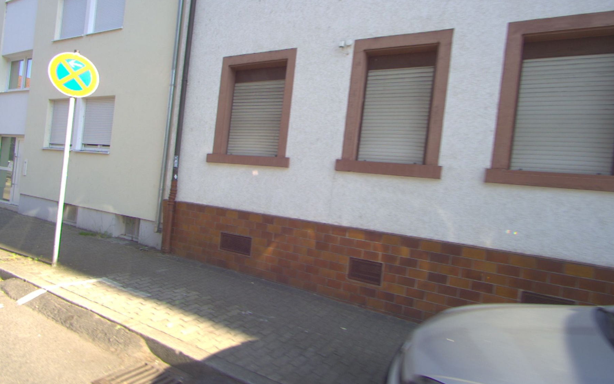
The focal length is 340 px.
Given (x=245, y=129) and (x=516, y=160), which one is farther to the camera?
(x=245, y=129)

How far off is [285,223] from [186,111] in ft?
9.84

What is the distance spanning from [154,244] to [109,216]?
165 centimetres

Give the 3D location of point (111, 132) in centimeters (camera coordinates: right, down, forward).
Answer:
(-448, -132, 771)

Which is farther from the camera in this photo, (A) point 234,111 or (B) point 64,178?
(B) point 64,178

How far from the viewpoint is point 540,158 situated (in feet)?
13.2

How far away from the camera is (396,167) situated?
4.54 meters

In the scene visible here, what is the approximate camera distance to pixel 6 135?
10286mm

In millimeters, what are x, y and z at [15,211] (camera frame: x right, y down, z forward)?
(-8553, 535, 9750)

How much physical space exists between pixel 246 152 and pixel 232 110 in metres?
0.82

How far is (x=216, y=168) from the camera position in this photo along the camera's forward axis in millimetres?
6078

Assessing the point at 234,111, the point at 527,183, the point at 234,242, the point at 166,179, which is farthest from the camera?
the point at 166,179

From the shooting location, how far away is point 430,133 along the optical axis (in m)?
4.44

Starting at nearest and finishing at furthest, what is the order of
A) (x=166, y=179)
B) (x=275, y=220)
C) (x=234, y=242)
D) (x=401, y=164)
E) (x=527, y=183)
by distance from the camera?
(x=527, y=183), (x=401, y=164), (x=275, y=220), (x=234, y=242), (x=166, y=179)

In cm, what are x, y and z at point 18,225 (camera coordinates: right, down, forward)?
(-672, 76, 775)

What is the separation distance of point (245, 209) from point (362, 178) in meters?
2.08

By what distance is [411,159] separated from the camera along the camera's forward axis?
466cm

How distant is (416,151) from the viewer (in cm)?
464

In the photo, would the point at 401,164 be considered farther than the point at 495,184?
Yes

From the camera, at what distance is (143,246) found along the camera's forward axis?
694 cm

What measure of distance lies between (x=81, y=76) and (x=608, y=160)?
22.2ft

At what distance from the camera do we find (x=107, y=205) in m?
7.60

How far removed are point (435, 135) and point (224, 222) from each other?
3584 millimetres
